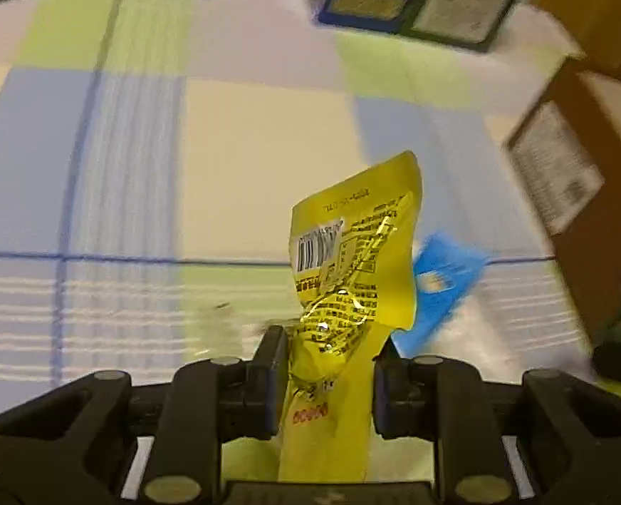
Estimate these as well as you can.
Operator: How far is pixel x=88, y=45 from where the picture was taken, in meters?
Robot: 0.387
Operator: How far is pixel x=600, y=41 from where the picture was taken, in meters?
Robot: 0.813
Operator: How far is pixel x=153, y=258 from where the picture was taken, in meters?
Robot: 0.308
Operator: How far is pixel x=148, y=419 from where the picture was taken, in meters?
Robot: 0.088
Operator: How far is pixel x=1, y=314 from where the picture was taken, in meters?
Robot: 0.256
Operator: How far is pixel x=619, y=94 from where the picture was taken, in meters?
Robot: 0.434
